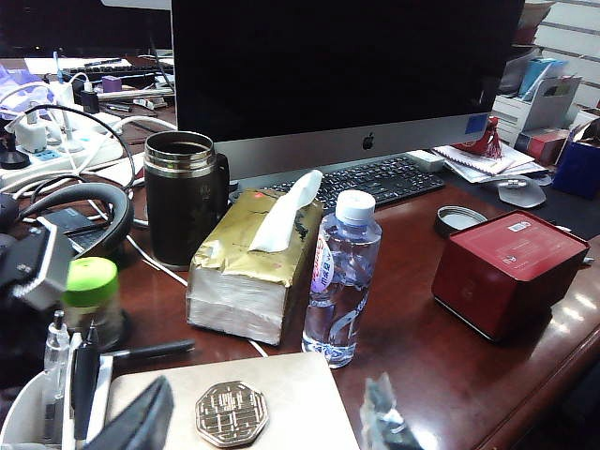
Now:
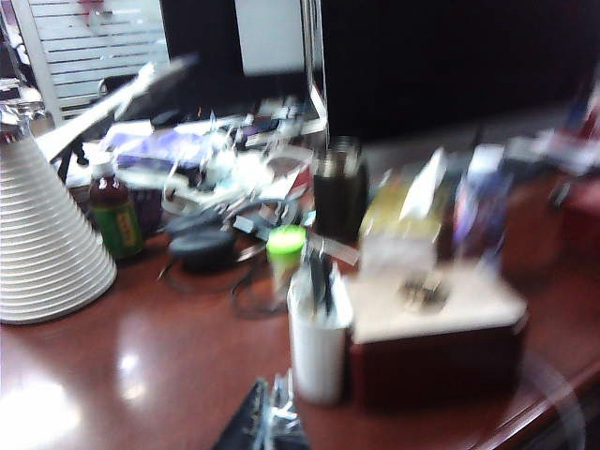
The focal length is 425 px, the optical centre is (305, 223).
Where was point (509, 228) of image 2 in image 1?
[386, 255]
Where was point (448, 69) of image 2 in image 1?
[344, 54]
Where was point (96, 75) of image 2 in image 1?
out of view
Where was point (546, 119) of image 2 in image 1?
[444, 127]
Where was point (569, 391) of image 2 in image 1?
out of view
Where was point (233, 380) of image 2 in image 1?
out of view
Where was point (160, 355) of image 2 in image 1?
out of view
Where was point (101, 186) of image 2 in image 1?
out of view
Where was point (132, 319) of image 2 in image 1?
out of view
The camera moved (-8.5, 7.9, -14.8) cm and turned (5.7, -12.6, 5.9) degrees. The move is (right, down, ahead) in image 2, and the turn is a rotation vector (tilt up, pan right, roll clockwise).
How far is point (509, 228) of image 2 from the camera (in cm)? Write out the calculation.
In image 1: (386, 255)
Lens distortion: small
Corrected for the turn = (386, 255) rotated by (-5.7, 12.6, -5.9) degrees = (496, 288)
Disparity in y = 288 - 228 = 60 px
Pixels from centre = 288 - 223 = 65 px
Depth = (focal length · move down - pixels from centre · move ahead) / disparity = (425 · 7.9 - 65 · (-14.8)) / 60 = (3357.5 - (-962)) / 60 = 4319.5 / 60 = 72.0 cm
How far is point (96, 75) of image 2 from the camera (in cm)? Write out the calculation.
In image 1: out of view, so can't triangulate
Depth ≈ 270.1 cm
